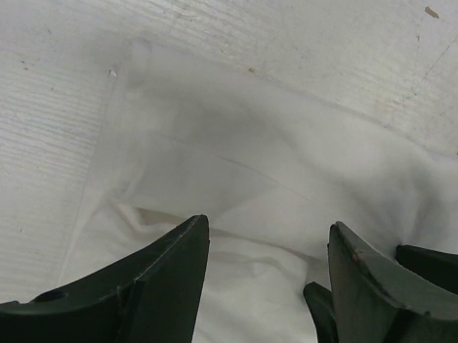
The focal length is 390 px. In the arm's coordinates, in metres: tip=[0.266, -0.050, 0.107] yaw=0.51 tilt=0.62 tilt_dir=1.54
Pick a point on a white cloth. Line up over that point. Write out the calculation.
White cloth: at (200, 137)
Spot straight below the gripper: (220, 158)
Gap right in the picture ≈ -0.011 m
Gap up in the picture ≈ 0.014 m
Picture right, in the arm's axes = (cos(yaw), sin(yaw)) = (cos(0.51), sin(0.51)) = (0.873, 0.488)
Picture up, in the arm's axes = (-sin(yaw), cos(yaw)) = (-0.488, 0.873)
Move = gap right × picture right + gap up × picture up = -0.011 × (0.873, 0.488) + 0.014 × (-0.488, 0.873) = (-0.016, 0.007) m
Target = tip + move = (0.266, -0.050) + (-0.016, 0.007) = (0.250, -0.043) m
Length of the move = √((-0.016)² + 0.007²) = 0.017 m
Lined up to begin with (within 0.02 m)? 0.017 < 0.02, so yes
